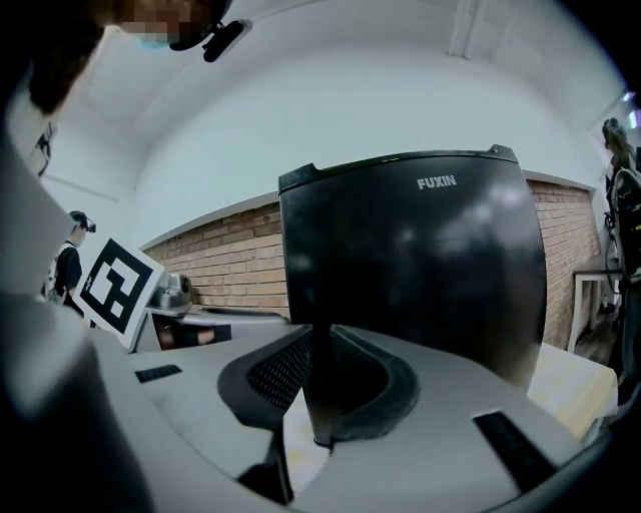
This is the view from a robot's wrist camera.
Measured from the camera, point (218, 268) sits behind point (333, 173) by 24 inches.
The z-distance from the camera to point (286, 250) is 8 inches.
Along the camera's viewing axis, point (180, 249) is 36 inches out.
